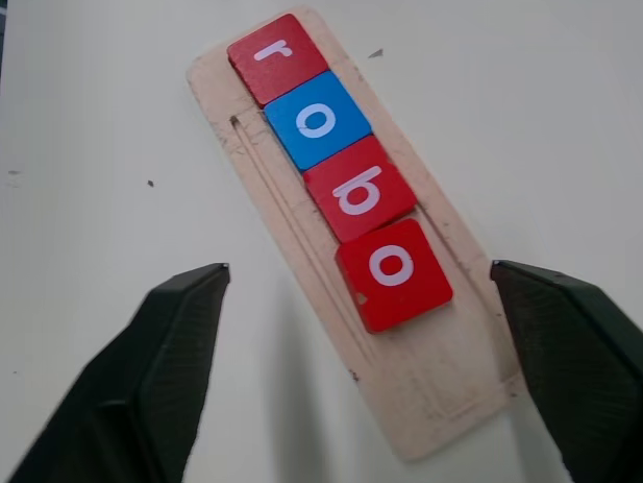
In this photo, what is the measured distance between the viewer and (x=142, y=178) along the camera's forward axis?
0.179 m

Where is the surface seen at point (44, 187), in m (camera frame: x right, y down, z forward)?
(-0.126, -0.025, 0.184)

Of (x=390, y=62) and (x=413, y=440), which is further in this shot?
(x=390, y=62)

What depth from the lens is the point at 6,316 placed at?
6.76 inches

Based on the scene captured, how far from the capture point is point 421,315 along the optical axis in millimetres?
136

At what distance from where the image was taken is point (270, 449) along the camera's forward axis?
15.1 centimetres

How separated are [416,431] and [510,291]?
0.211ft

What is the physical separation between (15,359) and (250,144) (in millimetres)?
132

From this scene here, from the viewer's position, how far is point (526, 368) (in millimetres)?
88

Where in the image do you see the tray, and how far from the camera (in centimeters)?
(428, 388), 13.3 centimeters

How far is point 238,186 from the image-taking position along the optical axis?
17.4cm

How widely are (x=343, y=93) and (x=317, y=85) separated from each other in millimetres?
11

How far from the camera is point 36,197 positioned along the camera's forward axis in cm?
18.3

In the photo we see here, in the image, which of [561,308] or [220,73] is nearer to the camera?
[561,308]

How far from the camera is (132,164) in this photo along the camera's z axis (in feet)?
0.595

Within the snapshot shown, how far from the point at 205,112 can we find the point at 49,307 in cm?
10.7

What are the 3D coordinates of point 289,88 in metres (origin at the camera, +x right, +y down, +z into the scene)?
(-0.012, -0.059, 0.157)

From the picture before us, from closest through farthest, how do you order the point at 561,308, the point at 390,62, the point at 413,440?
1. the point at 561,308
2. the point at 413,440
3. the point at 390,62
